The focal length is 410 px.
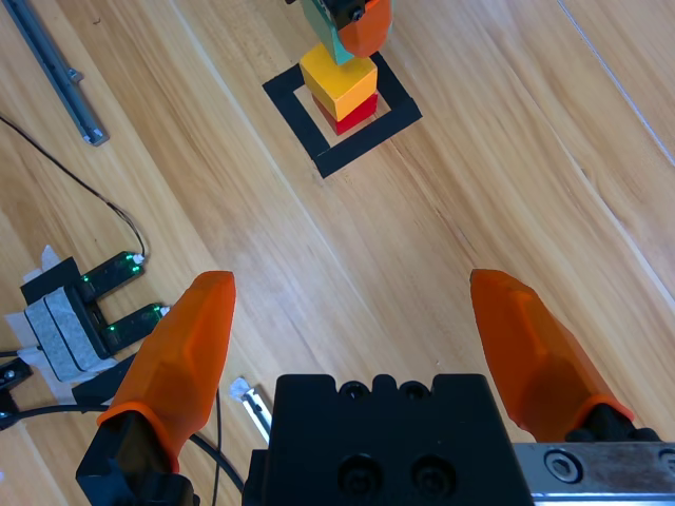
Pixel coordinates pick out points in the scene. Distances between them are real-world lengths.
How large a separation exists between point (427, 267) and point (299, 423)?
0.293 m

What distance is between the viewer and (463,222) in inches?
13.91

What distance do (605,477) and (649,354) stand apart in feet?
1.134

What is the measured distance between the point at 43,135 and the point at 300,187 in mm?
242

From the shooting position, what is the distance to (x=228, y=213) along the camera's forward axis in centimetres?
36.4

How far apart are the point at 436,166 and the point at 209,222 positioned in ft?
0.669

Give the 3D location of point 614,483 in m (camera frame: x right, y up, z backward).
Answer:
(0.048, -0.039, -0.071)

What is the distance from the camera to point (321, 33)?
0.779 feet

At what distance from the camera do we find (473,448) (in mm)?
69

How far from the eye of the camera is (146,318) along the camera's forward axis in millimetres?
350

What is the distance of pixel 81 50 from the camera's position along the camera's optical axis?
0.377 metres

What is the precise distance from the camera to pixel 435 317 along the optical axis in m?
0.351

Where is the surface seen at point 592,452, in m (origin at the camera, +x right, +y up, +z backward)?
(0.047, -0.035, -0.076)

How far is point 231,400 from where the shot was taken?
35.7 centimetres

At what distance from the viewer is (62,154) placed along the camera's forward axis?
373 mm

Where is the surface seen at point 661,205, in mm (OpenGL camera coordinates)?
(274, 48, -345)

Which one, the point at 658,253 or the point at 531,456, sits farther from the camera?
the point at 658,253

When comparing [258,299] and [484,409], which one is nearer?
[484,409]

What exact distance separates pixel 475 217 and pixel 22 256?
0.405 metres

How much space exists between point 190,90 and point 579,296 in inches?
15.14
